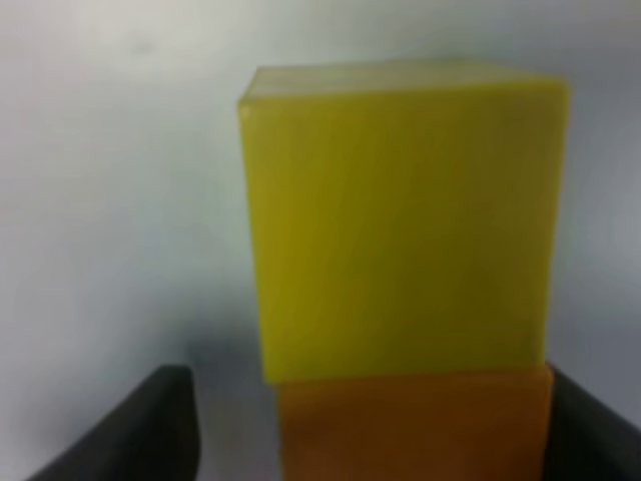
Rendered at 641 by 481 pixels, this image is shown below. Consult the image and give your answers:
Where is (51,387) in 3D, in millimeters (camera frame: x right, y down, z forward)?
(-58, 31, 132)

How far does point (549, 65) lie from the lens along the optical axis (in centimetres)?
12.0

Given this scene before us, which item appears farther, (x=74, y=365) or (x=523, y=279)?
(x=74, y=365)

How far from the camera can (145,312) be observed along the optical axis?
0.425 ft

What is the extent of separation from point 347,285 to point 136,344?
2.46 inches

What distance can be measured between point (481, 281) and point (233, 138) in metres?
0.057

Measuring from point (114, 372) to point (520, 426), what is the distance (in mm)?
84

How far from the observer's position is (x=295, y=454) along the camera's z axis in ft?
0.320

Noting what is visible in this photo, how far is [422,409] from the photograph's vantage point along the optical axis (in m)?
0.095

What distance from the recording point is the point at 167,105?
11.7 centimetres

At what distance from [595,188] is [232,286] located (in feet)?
0.259

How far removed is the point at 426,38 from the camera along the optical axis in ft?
0.384

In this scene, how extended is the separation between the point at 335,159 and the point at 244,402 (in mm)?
77

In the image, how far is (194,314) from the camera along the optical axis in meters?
0.130

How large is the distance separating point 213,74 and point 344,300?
0.054m

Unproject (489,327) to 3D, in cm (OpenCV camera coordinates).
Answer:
(2.5, 1.3, 9.3)

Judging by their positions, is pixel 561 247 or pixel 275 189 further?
pixel 561 247

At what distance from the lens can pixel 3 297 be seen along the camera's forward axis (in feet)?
0.416

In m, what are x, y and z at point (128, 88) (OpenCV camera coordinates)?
(-0.036, -0.029, 0.115)

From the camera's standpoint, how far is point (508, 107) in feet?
0.267

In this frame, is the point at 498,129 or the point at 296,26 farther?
the point at 296,26
